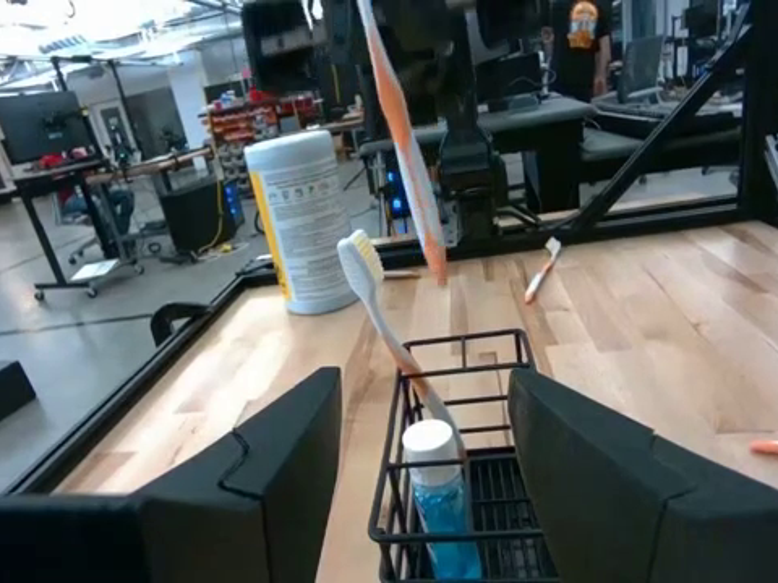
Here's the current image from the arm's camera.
Question: How far are the fingers' ends from the white cap near (440, 451)?
Answer: 135 millimetres

